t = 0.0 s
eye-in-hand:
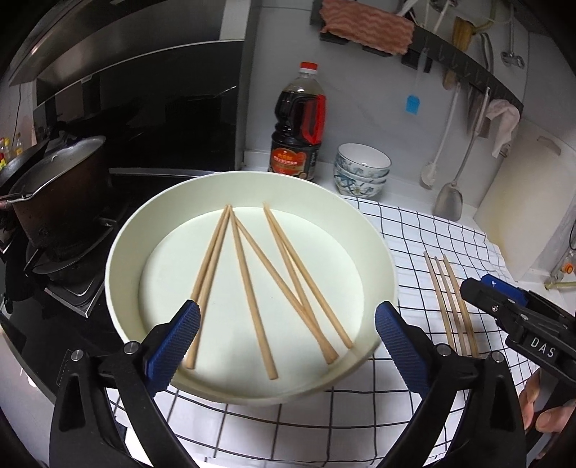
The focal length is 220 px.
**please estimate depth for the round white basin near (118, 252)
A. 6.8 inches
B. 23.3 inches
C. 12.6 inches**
A

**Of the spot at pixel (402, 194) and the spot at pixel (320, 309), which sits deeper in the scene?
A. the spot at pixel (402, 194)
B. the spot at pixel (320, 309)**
A

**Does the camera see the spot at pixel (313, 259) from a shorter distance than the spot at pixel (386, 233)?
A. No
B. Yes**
B

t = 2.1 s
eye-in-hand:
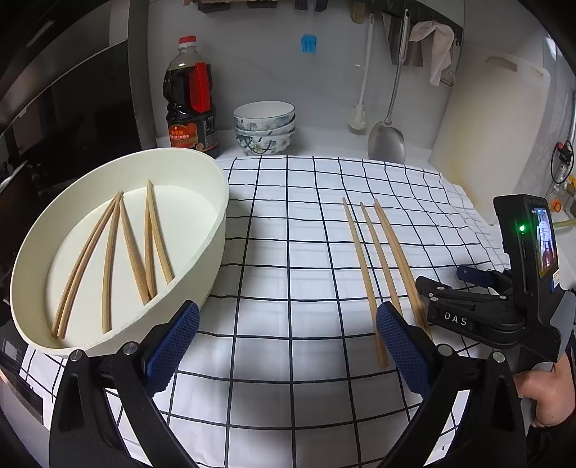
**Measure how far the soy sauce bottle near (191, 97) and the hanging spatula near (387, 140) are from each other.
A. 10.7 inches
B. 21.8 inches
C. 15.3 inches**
C

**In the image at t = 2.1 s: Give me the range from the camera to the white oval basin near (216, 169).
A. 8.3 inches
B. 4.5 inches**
A

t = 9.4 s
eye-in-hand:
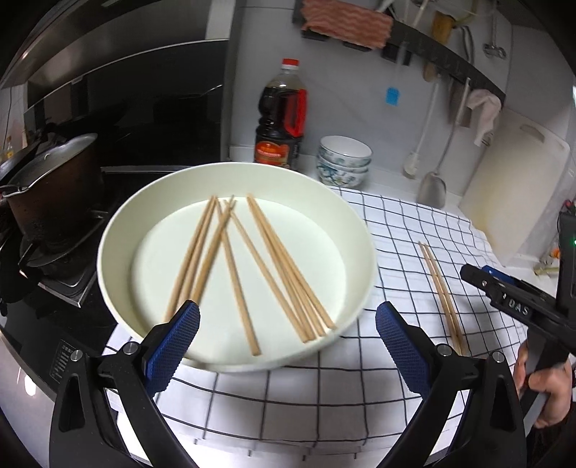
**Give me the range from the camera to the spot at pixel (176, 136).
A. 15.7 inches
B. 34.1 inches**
A

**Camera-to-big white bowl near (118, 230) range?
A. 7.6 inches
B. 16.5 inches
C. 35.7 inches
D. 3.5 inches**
A

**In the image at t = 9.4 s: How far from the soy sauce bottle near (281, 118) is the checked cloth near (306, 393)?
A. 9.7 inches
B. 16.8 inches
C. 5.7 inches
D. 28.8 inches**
B

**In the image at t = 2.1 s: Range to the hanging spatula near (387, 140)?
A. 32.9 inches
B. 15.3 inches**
B

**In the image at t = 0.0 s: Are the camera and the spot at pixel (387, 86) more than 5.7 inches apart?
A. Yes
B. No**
A

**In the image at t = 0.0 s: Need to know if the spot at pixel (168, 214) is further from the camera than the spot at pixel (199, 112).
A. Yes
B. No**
B

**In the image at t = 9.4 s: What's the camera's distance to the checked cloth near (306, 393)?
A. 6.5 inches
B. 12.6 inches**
A

